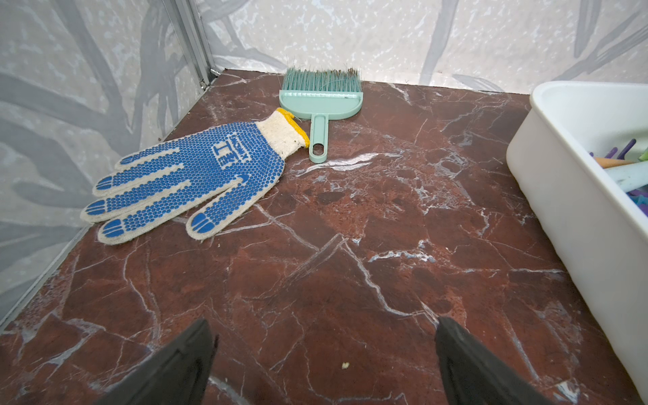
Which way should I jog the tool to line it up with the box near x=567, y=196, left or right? right
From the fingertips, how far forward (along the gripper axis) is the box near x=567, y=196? 9.3 cm
